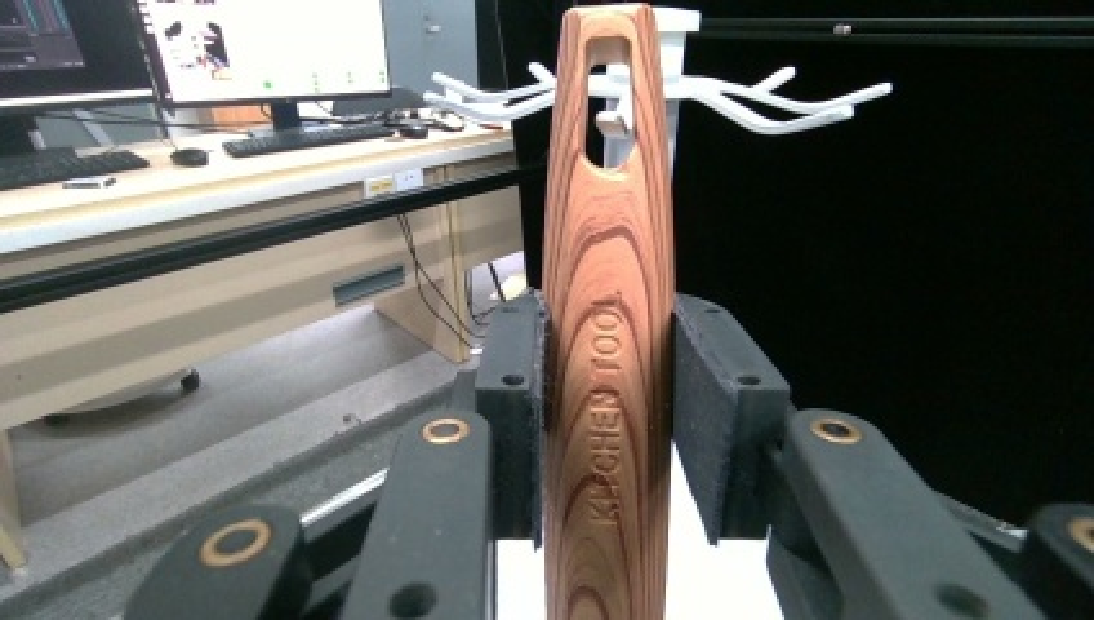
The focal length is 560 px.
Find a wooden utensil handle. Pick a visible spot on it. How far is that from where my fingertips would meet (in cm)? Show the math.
Where the fingertips would meet: pixel (595, 347), depth: about 11.4 cm
Wooden utensil handle: pixel (610, 285), depth: about 9.6 cm
Forward = object depth - fingertip depth = 9.6 - 11.4 = -1.8 cm
Right of the fingertips: about 0.1 cm
Down from the fingertips: about -1.2 cm
Total distance = sqrt(forward^2 + right^2 + down^2) = sqrt((-1.8)^2 + 0.1^2 + (-1.2)^2) = 2.2 cm
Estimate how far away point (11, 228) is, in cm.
101.5
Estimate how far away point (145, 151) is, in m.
1.428
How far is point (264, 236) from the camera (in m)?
1.013
